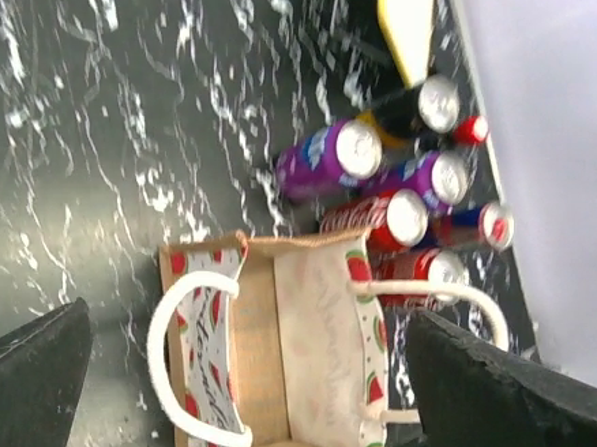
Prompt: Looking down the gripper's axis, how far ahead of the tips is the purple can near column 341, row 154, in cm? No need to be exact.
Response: 32 centimetres

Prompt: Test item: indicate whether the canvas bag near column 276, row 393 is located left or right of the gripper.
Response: right

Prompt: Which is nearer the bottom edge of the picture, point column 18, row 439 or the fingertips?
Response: point column 18, row 439

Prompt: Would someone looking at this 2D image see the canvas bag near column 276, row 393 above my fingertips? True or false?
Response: false

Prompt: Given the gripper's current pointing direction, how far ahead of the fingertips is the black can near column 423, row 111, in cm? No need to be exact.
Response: 36 centimetres

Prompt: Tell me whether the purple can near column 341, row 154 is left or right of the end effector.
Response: right

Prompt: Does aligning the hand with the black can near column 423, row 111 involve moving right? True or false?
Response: true

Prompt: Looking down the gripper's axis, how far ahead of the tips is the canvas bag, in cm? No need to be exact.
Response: 17 centimetres

